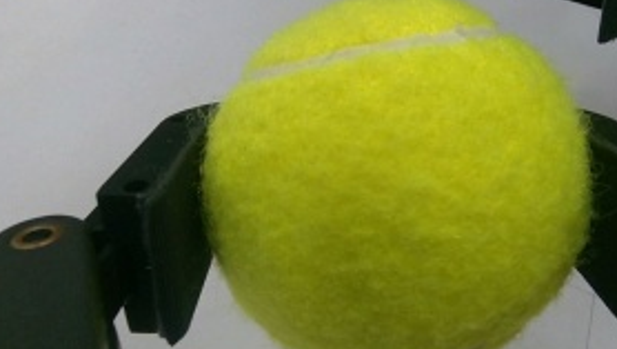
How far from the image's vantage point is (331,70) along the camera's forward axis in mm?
71

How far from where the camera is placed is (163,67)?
0.293 meters

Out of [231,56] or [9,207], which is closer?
[9,207]

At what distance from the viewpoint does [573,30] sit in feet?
1.096

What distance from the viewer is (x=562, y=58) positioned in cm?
31.3

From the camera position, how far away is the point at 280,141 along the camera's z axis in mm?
72

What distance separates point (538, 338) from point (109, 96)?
0.813ft

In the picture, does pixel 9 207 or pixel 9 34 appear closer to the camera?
pixel 9 207

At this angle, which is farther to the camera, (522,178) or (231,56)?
(231,56)

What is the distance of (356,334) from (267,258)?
0.059 ft

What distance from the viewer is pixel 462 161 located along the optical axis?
0.065 metres

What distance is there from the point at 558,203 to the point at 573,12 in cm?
34.9

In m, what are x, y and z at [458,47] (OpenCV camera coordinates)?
(0.023, -0.019, 0.071)

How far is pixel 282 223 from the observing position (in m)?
0.073

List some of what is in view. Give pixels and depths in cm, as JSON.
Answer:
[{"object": "ball", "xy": [396, 178], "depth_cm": 6.6}]

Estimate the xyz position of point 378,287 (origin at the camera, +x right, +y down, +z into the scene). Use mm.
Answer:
(10, 17, 70)

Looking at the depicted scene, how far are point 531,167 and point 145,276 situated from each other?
2.45 inches

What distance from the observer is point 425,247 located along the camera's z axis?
0.218 feet
